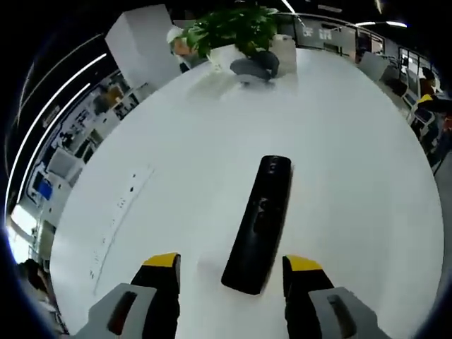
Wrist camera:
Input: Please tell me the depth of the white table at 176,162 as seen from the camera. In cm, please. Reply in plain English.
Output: The range from the camera to the white table at 176,162 is 23.9 centimetres.
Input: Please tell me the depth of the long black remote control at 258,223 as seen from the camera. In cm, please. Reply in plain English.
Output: The range from the camera to the long black remote control at 258,223 is 14.1 centimetres.
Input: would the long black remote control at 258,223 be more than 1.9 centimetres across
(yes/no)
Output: Yes.
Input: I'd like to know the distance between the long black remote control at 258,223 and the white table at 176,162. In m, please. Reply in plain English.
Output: As the crow flies, the long black remote control at 258,223 to the white table at 176,162 is 0.172 metres.
